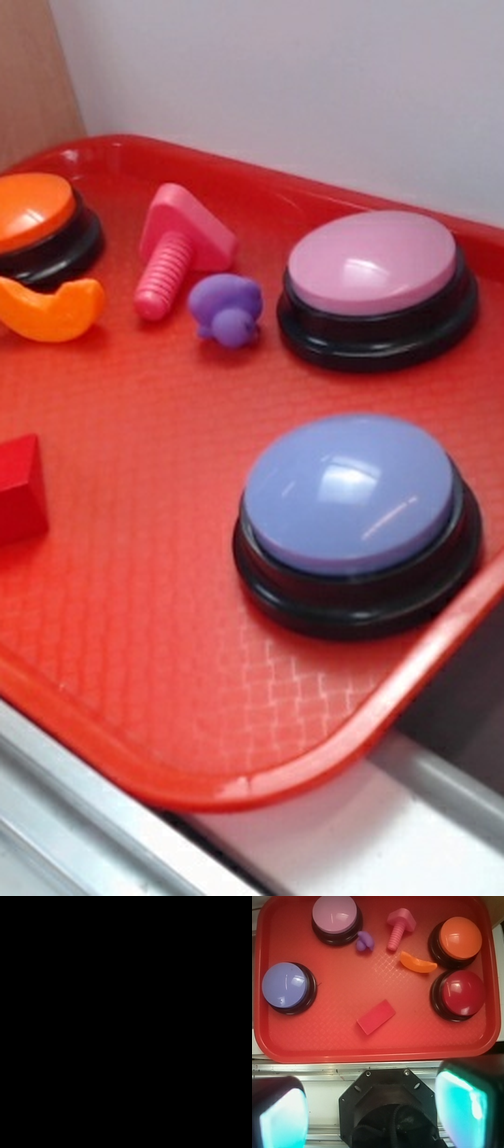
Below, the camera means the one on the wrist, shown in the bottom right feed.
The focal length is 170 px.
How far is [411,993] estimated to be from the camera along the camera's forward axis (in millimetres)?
292

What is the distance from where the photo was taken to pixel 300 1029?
0.930 feet

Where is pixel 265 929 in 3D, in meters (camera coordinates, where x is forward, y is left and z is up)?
(0.284, 0.198, 0.164)

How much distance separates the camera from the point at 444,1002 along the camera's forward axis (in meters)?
0.268

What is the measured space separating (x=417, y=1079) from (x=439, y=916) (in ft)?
0.921

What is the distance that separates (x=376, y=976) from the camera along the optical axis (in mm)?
290

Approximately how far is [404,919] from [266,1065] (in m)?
0.324

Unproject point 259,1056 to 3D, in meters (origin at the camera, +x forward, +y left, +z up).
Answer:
(0.282, 0.205, -0.060)

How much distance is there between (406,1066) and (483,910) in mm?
303

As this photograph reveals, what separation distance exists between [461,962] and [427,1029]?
0.120 metres

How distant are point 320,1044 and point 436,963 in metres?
0.237

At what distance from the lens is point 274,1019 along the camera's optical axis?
283 mm

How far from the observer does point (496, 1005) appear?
28.8 centimetres

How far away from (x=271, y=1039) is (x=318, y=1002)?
3.99 inches

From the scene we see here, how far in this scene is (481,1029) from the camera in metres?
0.297

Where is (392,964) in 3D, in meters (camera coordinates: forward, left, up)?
(0.292, -0.025, 0.096)

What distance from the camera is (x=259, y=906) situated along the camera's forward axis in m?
0.290

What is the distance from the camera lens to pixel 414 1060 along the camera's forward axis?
287 millimetres
